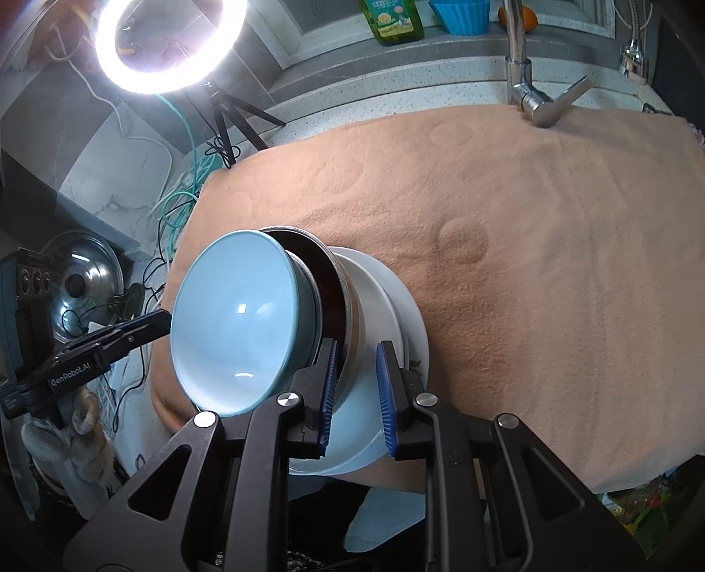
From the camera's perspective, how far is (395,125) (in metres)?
0.312

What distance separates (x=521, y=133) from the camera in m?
0.231

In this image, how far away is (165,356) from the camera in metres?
0.327

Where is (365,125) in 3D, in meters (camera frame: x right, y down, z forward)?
(0.016, -0.213, 0.335)

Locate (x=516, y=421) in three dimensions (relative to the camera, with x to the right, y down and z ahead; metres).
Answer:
(0.048, 0.042, 0.062)

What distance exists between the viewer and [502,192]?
0.221 meters

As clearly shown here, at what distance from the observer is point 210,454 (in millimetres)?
52

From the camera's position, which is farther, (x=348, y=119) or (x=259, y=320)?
(x=348, y=119)

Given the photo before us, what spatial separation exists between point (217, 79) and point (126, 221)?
382 millimetres

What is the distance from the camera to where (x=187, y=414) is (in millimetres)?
271

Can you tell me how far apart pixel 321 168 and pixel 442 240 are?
0.629 feet

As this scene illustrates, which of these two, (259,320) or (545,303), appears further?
(545,303)

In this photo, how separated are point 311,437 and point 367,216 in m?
0.232

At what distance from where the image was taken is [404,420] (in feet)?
0.232

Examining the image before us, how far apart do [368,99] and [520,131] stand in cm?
29.8

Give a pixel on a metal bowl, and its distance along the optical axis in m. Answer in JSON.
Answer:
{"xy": [326, 282], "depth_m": 0.140}

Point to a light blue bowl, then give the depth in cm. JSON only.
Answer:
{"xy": [234, 321], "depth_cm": 15.2}

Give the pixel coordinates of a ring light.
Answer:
(168, 44)

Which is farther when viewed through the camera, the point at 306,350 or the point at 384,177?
the point at 384,177

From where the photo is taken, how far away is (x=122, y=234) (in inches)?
18.18
